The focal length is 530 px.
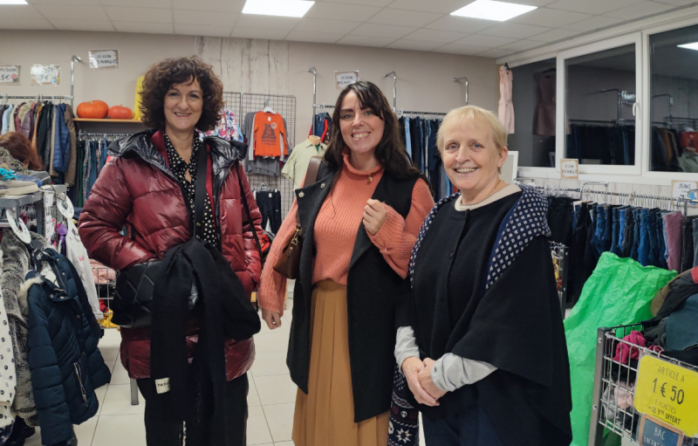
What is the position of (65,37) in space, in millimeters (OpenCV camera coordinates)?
(-3156, -2056, 5895)

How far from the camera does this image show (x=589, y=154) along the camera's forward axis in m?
5.88

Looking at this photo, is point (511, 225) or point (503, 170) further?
point (503, 170)

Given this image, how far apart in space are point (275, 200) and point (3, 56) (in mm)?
3379

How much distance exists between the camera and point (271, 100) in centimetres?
648

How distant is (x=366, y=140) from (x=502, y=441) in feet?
3.16

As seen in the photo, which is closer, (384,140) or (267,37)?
(384,140)

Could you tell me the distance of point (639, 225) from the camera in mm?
3797

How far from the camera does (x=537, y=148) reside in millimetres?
6742

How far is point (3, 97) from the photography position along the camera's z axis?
5.70 meters

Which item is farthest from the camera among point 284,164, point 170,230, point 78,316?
point 284,164

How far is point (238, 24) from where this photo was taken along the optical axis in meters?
5.55

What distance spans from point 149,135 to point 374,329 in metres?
0.96

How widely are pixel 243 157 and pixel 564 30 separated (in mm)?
4881

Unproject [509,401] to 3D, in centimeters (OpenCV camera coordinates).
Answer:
(39, 43, 128)

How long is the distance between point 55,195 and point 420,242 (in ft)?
6.11

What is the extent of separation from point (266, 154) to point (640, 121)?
3.87 m

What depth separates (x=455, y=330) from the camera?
4.34 feet

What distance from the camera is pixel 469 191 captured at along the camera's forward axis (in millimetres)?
1438

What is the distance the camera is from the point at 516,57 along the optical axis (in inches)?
271

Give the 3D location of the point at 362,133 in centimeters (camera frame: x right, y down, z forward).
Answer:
(4, -29, 172)

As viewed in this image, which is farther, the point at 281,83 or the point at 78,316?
the point at 281,83

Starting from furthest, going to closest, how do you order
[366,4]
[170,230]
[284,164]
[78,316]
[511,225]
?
[284,164]
[366,4]
[78,316]
[170,230]
[511,225]
